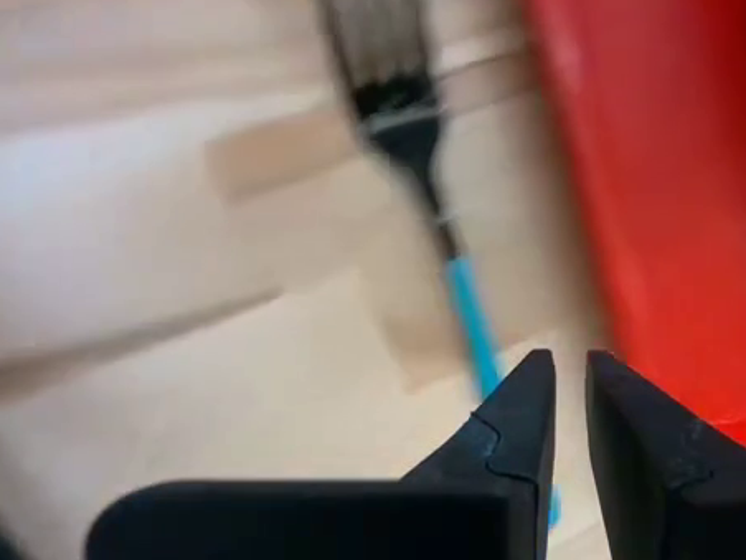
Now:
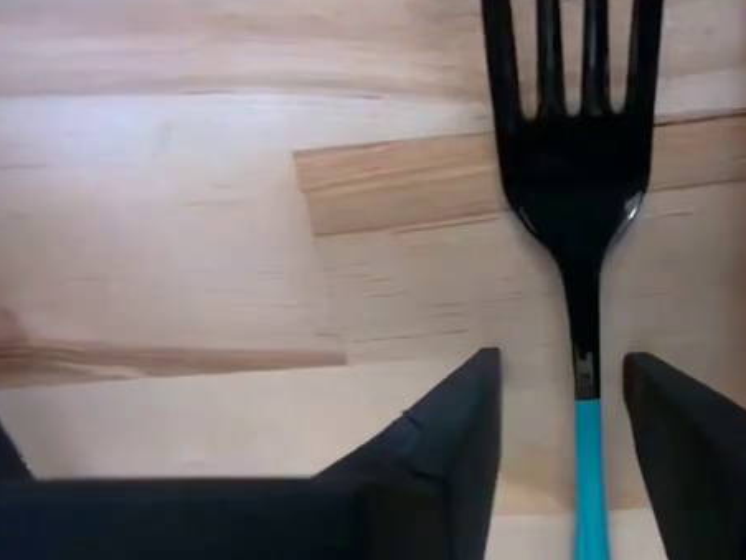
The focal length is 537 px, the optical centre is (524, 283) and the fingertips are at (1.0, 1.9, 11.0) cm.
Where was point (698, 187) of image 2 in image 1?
[468, 113]
